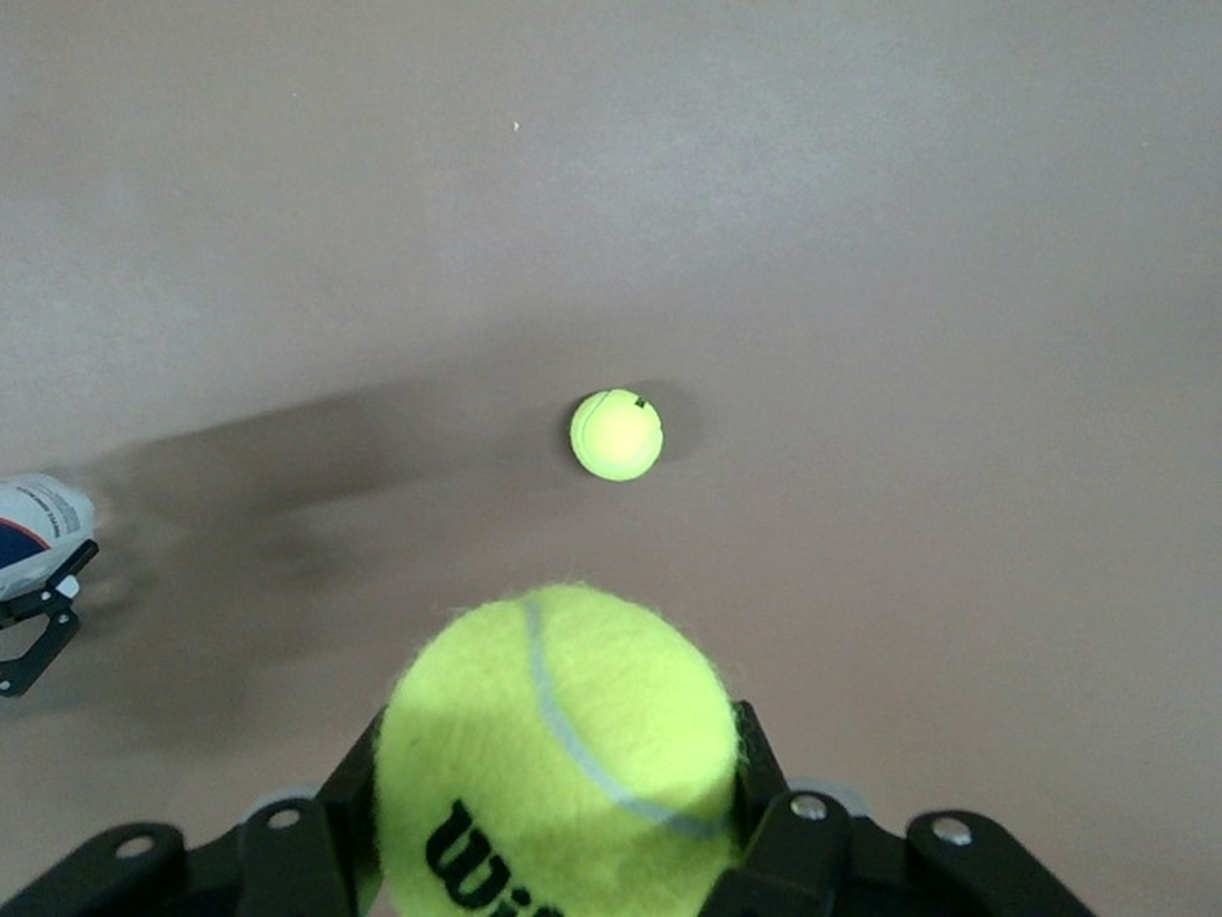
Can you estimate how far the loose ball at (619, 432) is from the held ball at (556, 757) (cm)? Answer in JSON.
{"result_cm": 42.2}
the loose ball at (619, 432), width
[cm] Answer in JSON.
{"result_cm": 6.8}
